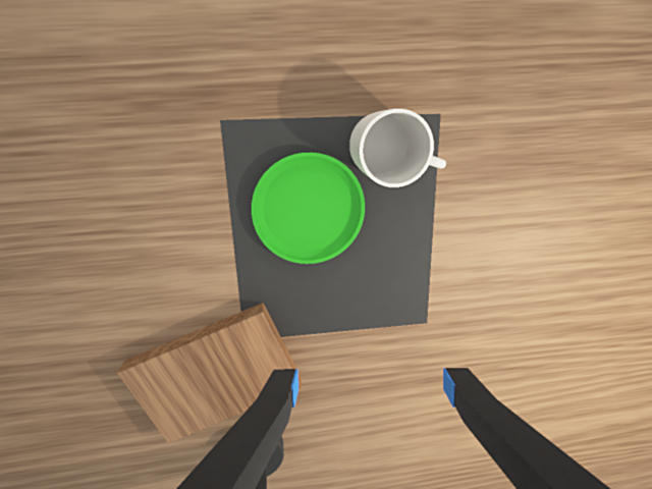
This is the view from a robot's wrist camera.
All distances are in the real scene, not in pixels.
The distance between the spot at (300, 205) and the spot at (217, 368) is 23.1 cm.
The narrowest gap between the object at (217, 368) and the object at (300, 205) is 6.9 cm.
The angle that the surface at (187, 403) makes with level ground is 0 degrees.
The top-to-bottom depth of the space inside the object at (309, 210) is 1.0 cm.
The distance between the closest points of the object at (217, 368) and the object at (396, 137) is 20.6 cm.
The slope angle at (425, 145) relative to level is 88 degrees.
